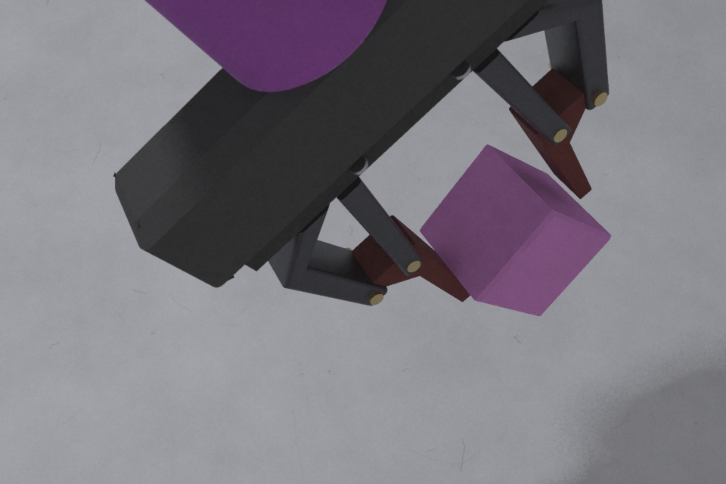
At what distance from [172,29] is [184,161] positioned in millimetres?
409

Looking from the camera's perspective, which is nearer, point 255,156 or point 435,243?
point 255,156

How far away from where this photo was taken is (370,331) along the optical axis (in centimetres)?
43.6

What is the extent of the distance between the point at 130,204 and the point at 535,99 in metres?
0.108

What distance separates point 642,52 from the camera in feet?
1.741

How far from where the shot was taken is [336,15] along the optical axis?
0.485 feet

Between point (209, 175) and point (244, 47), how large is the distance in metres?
0.034

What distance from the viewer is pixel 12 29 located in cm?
55.1

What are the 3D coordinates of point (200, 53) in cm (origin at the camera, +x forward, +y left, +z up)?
(53.7, 11.2, 13.0)

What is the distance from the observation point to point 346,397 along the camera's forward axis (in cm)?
41.8

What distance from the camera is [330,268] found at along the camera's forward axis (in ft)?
0.727

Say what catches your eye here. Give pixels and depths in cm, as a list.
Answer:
- block (513, 234): 24.1 cm

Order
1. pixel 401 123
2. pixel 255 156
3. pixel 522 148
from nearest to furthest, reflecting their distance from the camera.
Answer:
pixel 255 156
pixel 401 123
pixel 522 148

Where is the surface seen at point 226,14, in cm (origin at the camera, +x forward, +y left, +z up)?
(14.1, 2.5, 4.1)

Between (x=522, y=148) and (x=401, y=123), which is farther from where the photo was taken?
(x=522, y=148)

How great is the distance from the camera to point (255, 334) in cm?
43.7

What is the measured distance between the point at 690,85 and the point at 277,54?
0.439 m

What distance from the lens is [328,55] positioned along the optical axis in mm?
153
